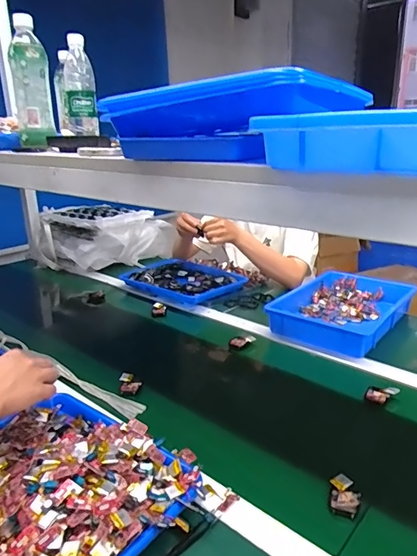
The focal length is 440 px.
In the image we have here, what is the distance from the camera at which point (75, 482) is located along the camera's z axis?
0.503 m

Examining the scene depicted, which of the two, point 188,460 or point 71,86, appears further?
point 71,86

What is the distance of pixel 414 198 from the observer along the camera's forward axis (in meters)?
0.322

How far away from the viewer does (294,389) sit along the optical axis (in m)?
1.219

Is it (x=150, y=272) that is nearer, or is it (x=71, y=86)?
(x=71, y=86)

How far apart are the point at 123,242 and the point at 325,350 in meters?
0.763

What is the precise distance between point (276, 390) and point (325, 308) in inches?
12.55

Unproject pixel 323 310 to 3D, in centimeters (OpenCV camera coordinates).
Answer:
(28.0, 7.8, 105.5)

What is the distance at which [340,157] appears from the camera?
0.341m

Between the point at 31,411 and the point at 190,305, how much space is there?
1.727ft

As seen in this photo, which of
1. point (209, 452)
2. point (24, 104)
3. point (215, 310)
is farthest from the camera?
point (215, 310)

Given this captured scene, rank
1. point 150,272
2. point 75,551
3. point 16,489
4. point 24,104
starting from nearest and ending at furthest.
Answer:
point 75,551, point 16,489, point 24,104, point 150,272

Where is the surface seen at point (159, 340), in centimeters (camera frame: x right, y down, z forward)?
(-15.0, 19.2, 135.3)

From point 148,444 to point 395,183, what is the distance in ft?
1.485

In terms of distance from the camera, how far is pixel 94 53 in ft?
6.167

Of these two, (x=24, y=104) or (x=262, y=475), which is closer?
(x=24, y=104)

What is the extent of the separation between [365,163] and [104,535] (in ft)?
1.449

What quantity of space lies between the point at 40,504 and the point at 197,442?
409 millimetres

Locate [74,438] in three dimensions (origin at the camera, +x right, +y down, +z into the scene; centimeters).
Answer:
(-18.4, 22.1, 60.7)

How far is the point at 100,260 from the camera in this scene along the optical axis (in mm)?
1392

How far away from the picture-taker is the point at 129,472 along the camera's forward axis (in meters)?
0.541

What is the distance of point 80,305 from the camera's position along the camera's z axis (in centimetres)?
143.0

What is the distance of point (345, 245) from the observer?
8.290ft
